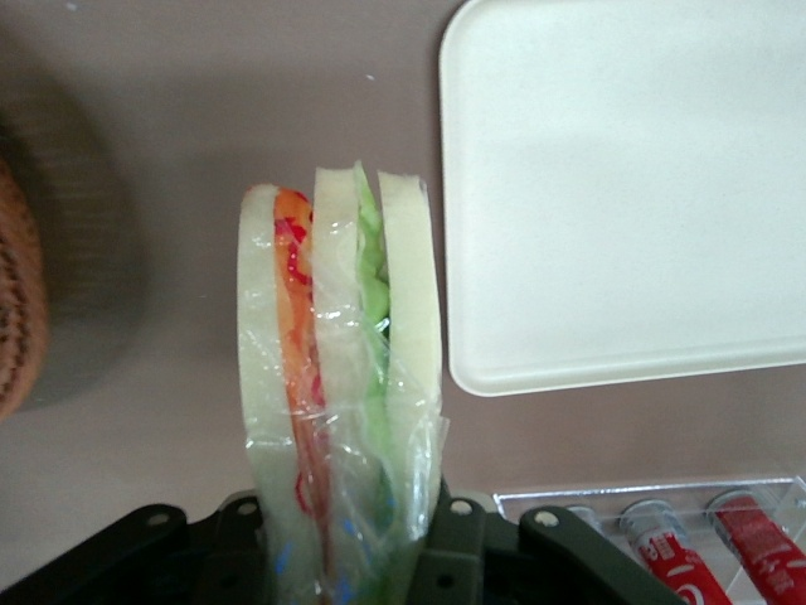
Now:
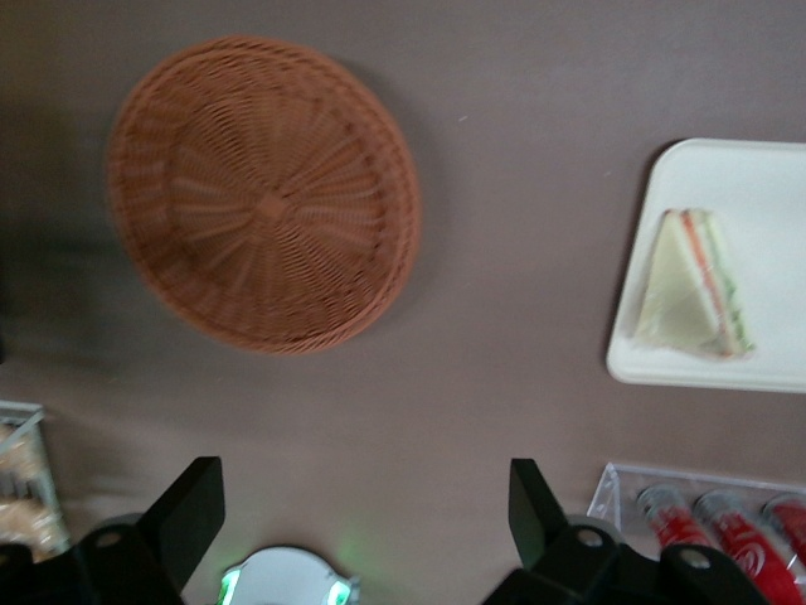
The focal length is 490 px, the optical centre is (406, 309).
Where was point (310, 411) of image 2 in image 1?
[56, 499]
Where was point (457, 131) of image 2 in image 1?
[73, 36]
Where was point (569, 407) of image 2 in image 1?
hidden
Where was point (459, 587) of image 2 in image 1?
out of view
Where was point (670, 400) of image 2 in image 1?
[559, 406]
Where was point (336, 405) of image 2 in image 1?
[90, 486]
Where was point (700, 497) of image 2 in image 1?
[622, 514]
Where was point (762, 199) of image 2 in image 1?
[638, 89]
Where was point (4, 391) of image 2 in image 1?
out of view
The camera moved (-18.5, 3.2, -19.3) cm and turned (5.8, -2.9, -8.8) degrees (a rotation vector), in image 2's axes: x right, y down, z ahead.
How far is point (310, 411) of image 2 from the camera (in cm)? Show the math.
Same point in image 1: (56, 499)
Lens distortion: small
Without the rotation = (56, 499) rotated by (-5.8, 2.9, 8.8) degrees = (51, 495)
Shift in x = 51 − 310 = -259 px
Pixels from centre = 51 − 406 = -355 px
Depth = (focal length × move right − pixels from centre × move ahead) ÷ shift = (490 × (-18.5) − (-355) × (-19.3)) ÷ (-259) = (-9065 − 6851.5) ÷ (-259) = -15916.5 ÷ (-259) = 61.5 cm
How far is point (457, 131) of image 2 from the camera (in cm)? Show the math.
Same point in image 1: (73, 36)
Lens distortion: small
Without the rotation = (73, 36) rotated by (-5.8, 2.9, 8.8) degrees = (162, 63)
Shift in x = 162 − 457 = -295 px
Pixels from centre = 162 − 406 = -244 px
Depth = (focal length × move right − pixels from centre × move ahead) ÷ shift = (490 × (-18.5) − (-244) × (-19.3)) ÷ (-295) = (-9065 − 4709.2) ÷ (-295) = -13774.2 ÷ (-295) = 46.7 cm
